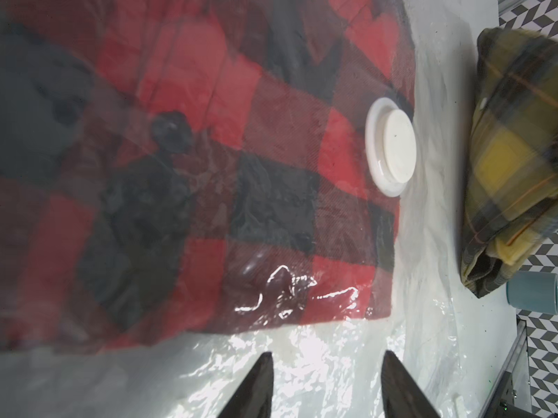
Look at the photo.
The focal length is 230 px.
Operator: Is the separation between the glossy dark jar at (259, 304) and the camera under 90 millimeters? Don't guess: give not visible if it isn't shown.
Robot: not visible
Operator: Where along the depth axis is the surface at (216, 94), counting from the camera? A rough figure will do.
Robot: 104 millimeters or so.
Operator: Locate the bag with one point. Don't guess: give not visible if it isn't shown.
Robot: (322, 343)
